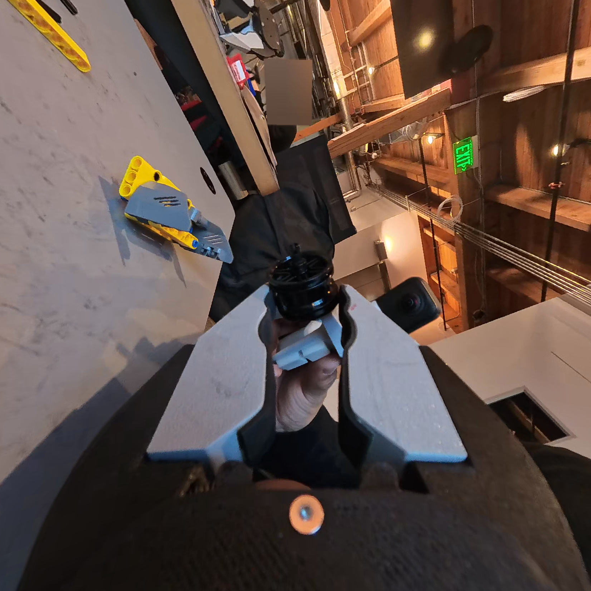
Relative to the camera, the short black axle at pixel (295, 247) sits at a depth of 13.6cm.
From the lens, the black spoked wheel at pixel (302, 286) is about 12.4cm away.
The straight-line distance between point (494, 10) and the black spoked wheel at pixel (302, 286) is 452.9cm.
